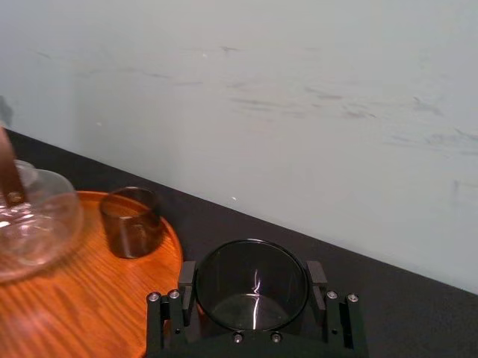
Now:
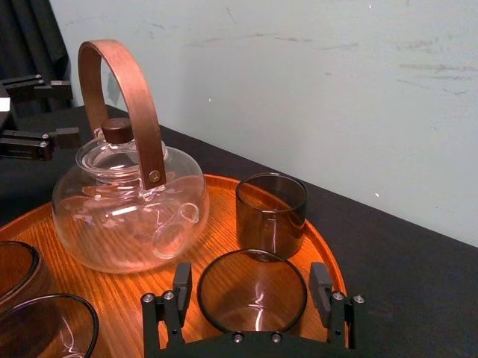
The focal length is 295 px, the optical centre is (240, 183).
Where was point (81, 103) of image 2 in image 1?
out of view
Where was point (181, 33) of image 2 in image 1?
[64, 62]
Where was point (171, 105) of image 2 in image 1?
[63, 127]
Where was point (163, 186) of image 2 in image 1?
[28, 204]
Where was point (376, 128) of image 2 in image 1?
[223, 146]
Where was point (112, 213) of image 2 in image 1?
out of view
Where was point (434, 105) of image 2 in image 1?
[255, 128]
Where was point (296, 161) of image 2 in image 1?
[174, 174]
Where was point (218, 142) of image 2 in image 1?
[110, 160]
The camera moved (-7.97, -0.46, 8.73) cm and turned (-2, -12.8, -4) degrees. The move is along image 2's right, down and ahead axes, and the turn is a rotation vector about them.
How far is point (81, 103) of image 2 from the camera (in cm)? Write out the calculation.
Match in image 1: out of view, so can't triangulate
Estimated depth ~ 85.9 cm
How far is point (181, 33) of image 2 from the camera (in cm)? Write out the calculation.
Match in image 1: (64, 62)
Lens distortion: small
With the camera's turn undone = (64, 62) rotated by (2, 12.8, 4) degrees = (150, 53)
Disparity in x = 150 - 181 = -31 px
Pixels from centre = 150 - 240 = -90 px
Depth = (focal length * move right - pixels from centre * move ahead) / disparity = (295 * (-7.97) - (-90) * 8.73) / (-31) = (-2351.15 - (-785.7)) / (-31) = -1565.45 / (-31) = 50.5 cm
